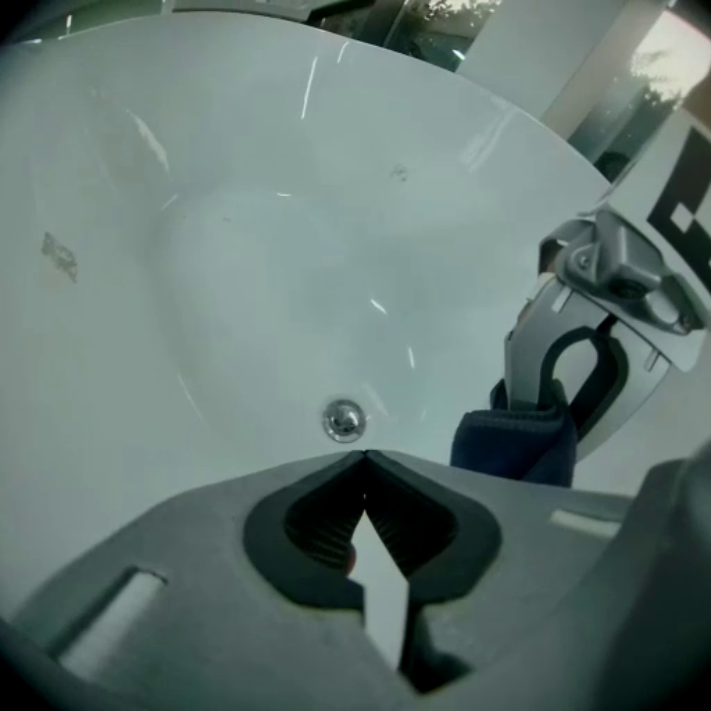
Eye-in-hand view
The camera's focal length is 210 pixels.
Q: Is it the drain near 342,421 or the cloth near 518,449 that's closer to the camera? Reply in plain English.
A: Comparing the drain near 342,421 with the cloth near 518,449, the nearer to the camera is the cloth.
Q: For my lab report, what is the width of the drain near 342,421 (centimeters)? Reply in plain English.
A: The drain near 342,421 is approximately 6.8 centimeters in width.
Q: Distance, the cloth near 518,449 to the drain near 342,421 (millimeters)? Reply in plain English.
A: A string stretched from the cloth near 518,449 to the drain near 342,421 would measure 267 millimeters.
